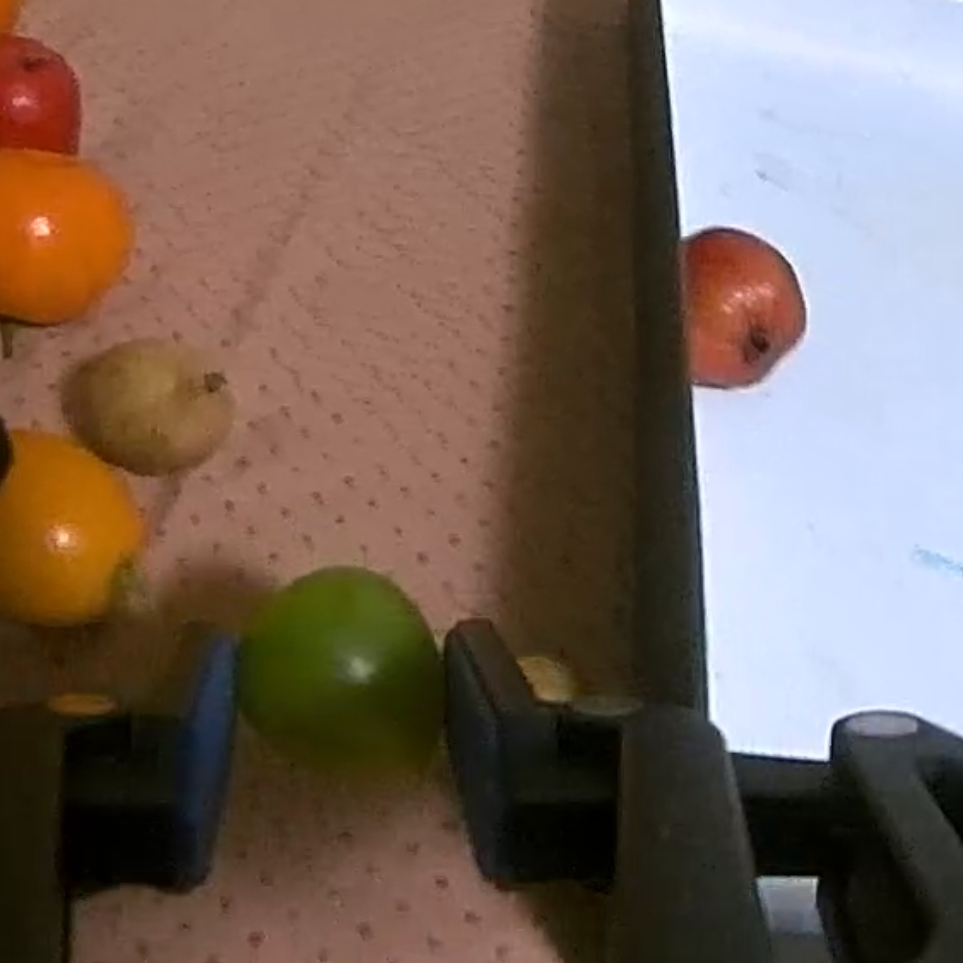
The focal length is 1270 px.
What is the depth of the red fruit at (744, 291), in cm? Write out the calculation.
Real span ~ 3.0 cm
Edges: (744, 233), (744, 385)
Span in the image = 385 - 233 = 152 px
Depth = focal length * real span / span in the image = 1270 * 3.0 / 152 = 25.1 cm
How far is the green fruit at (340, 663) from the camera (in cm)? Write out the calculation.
Real span ~ 2.4 cm
Edges: (340, 568), (340, 768)
Span in the image = 768 - 568 = 200 px
Depth = focal length * real span / span in the image = 1270 * 2.4 / 200 = 15.2 cm
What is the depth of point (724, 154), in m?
0.32
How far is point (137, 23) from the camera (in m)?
0.35
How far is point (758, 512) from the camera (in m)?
0.23
